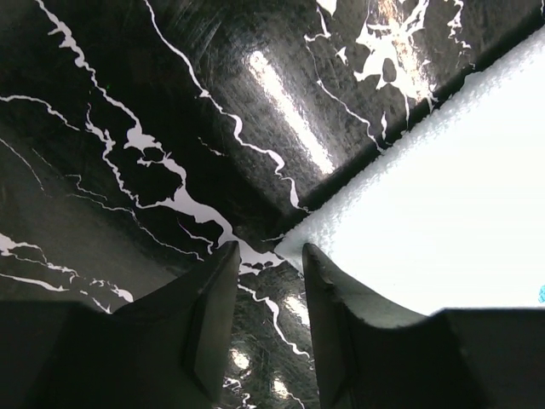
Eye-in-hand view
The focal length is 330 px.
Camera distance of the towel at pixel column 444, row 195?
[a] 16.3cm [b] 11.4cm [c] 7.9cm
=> [a]
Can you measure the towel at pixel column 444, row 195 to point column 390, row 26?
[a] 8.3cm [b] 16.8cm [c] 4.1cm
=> [a]
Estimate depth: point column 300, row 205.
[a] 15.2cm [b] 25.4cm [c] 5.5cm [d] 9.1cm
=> [a]
